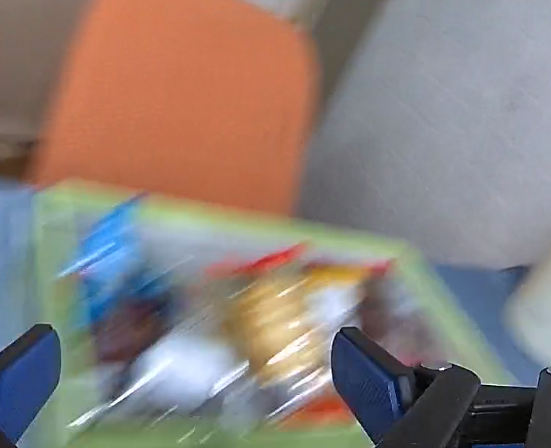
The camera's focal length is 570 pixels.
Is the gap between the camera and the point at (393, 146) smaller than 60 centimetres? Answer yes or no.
no
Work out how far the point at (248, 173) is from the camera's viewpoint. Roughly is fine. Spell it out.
seventy-nine centimetres
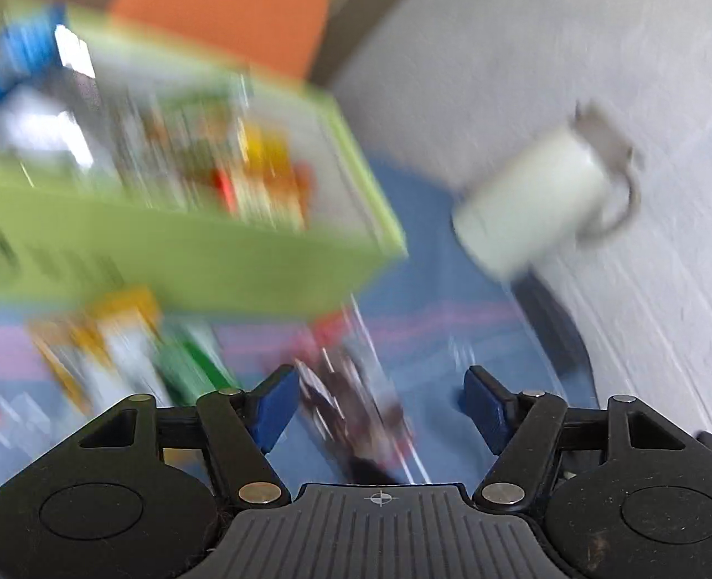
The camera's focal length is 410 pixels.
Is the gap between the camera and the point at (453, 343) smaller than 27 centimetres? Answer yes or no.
no
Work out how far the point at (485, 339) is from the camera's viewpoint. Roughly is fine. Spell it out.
forty-three centimetres
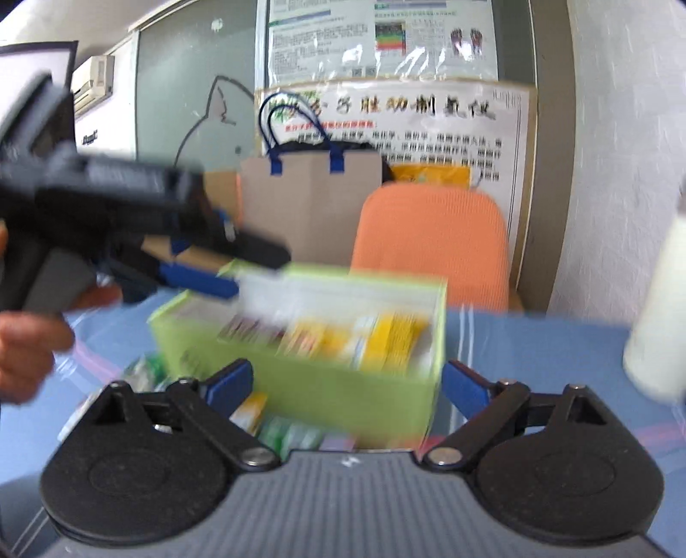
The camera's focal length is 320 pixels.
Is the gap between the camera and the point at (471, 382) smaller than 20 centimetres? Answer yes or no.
yes
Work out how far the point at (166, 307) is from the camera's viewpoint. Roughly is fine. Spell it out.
thirty-one centimetres
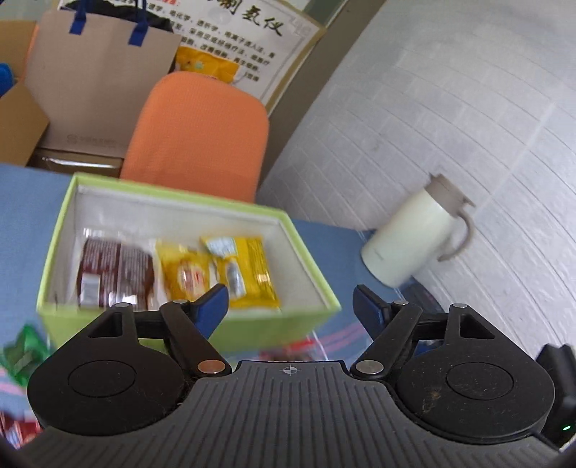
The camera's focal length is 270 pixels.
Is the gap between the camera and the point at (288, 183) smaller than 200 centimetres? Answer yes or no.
yes
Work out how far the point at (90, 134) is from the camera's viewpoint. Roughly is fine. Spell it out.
fifty-four centimetres
